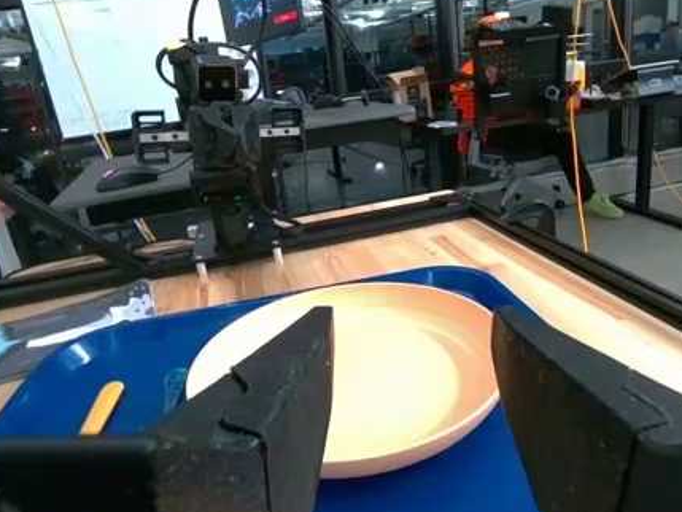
Operator: Please report the up or down distance, in the wrist camera image, between the gripper's pointing line and the plate at <415, 390>. (Unit: metres)
Robot: down: 0.199
